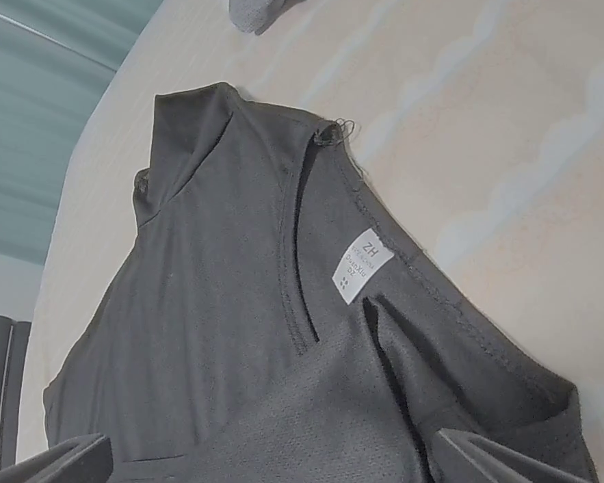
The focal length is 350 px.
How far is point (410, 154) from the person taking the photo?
170 millimetres

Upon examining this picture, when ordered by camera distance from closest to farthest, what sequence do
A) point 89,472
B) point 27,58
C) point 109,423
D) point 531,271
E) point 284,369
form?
point 89,472
point 531,271
point 284,369
point 109,423
point 27,58

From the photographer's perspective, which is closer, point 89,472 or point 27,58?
point 89,472

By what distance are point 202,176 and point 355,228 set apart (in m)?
0.17

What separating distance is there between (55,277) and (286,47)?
2.560 ft

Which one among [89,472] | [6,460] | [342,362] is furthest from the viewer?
[6,460]

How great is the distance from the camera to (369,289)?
0.15 m

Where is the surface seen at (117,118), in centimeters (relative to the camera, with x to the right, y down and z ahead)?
(-42.6, -29.7, 74.6)

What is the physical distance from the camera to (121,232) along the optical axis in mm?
426

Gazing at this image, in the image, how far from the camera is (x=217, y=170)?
0.926 feet

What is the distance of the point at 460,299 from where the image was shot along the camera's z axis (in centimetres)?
13.0

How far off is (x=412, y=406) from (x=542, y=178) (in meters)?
0.10

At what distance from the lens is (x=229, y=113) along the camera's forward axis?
0.964 ft

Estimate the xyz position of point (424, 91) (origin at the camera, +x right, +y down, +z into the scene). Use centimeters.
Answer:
(6.4, -7.8, 17.5)

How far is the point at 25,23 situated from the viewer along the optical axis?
1071 millimetres

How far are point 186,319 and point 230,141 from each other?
5.75 inches

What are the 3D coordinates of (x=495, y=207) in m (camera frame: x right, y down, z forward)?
(0.078, -0.014, 0.135)

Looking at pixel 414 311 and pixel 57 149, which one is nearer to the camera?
pixel 414 311

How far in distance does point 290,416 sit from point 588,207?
0.15 meters

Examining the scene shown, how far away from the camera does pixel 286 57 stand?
27.7 centimetres

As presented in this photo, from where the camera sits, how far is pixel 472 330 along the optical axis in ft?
0.40

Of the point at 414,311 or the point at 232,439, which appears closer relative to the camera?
the point at 414,311

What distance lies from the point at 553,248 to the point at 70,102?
1.89 meters
